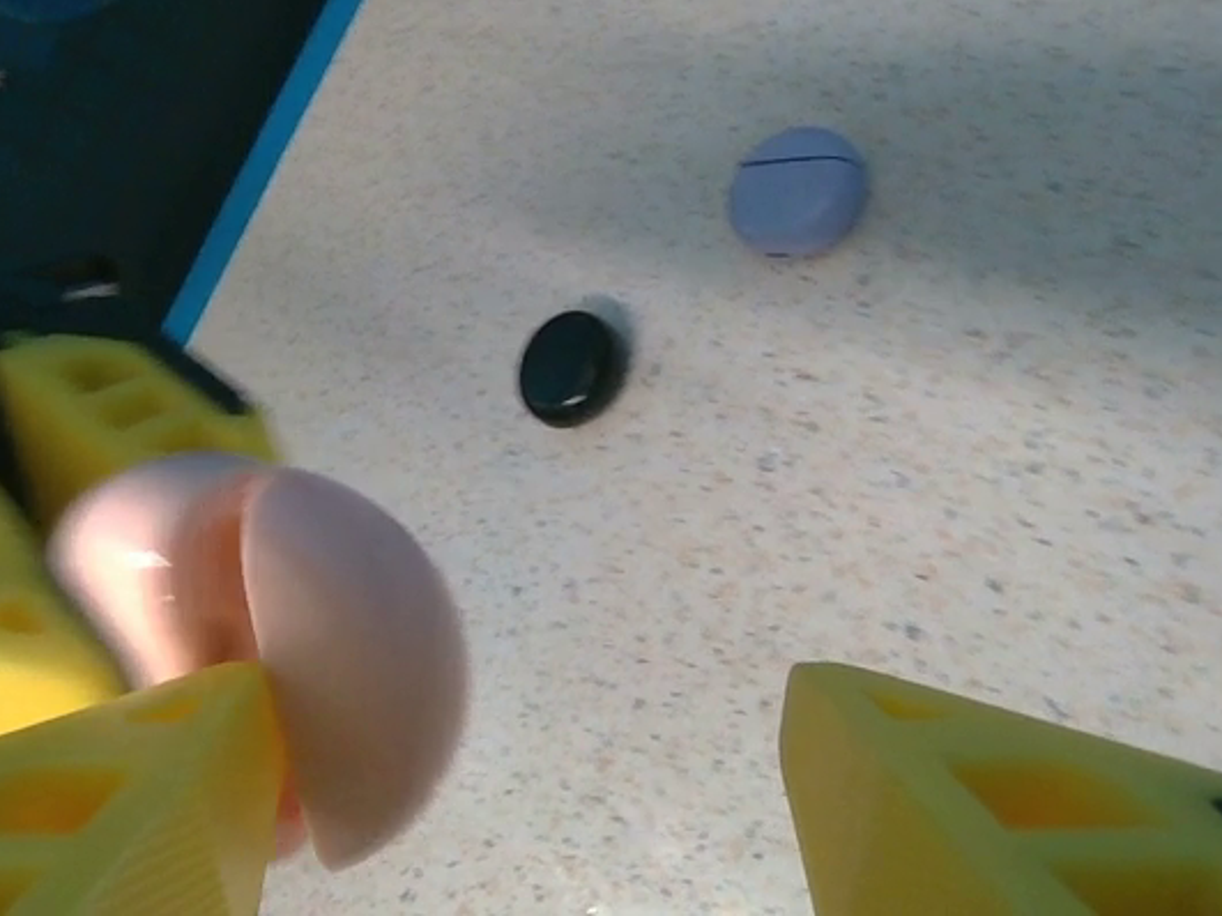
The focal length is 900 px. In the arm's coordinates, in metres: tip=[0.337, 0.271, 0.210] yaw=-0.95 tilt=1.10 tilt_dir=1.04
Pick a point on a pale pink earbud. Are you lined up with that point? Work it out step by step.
Pale pink earbud: at (201, 558)
Where the gripper would land if it went straight down: (1029, 789)
Error right in the picture ≈ -0.019 m
Error up in the picture ≈ 0.013 m
Picture right, in the arm's axes = (cos(yaw), sin(yaw)) = (cos(-0.95), sin(-0.95)) = (0.582, -0.813)
Picture up, in the arm's axes = (-sin(yaw), cos(yaw)) = (0.813, 0.582)
Move = error right · picture right + error up · picture up = -0.019 · (0.582, -0.813) + 0.013 · (0.813, 0.582) = (0.000, 0.023) m
Goal = tip + move = (0.337, 0.271) + (0.000, 0.023) = (0.337, 0.294) m
Distance to move = √(0.000² + 0.023²) = 0.023 m
Lined up (within 0.02 m)? 0.023 ≥ 0.02, so no
